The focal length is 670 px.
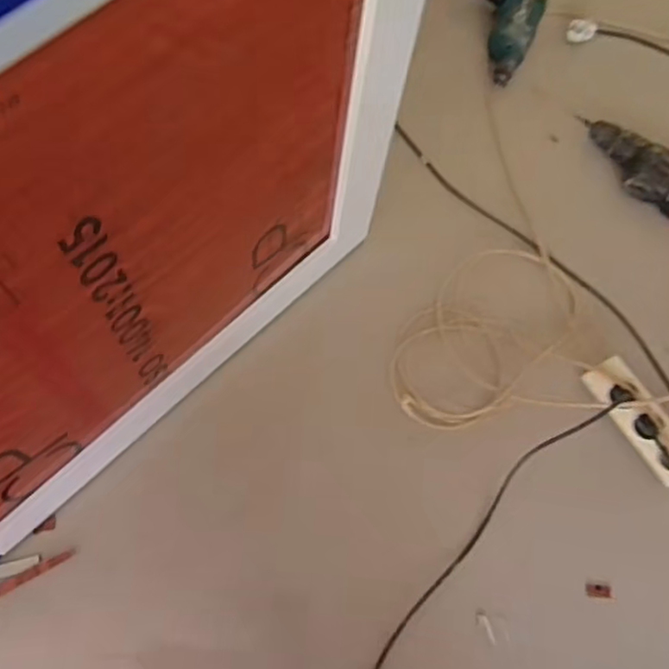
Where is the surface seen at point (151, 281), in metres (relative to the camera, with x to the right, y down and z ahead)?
(-0.185, -0.053, 0.657)

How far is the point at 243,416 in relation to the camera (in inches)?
37.18

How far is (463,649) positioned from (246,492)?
1.153 ft

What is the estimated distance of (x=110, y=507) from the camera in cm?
89.5

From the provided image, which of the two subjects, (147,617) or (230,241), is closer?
(230,241)

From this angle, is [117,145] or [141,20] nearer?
[141,20]

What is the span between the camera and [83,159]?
456 millimetres

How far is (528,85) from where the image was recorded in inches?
47.80

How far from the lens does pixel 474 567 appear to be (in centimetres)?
91.7

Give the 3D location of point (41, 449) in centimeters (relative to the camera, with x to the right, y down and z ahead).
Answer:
(-34.2, 13.5, 74.9)

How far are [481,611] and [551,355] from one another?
380mm

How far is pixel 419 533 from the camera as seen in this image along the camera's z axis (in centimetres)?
92.4

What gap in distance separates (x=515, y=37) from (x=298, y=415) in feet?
2.532

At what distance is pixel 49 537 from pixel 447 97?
3.152 feet

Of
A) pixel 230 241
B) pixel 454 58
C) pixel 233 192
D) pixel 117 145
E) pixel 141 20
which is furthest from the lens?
pixel 454 58

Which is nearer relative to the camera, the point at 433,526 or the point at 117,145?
the point at 117,145

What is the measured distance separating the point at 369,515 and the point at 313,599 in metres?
0.135

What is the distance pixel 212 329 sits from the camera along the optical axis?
879 mm

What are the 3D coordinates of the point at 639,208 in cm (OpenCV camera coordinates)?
(49.0, -20.3, 113.3)

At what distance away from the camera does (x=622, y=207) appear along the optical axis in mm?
1138

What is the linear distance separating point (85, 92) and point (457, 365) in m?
0.710

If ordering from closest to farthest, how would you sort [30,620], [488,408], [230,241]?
1. [230,241]
2. [30,620]
3. [488,408]

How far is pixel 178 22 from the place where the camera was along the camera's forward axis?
440mm
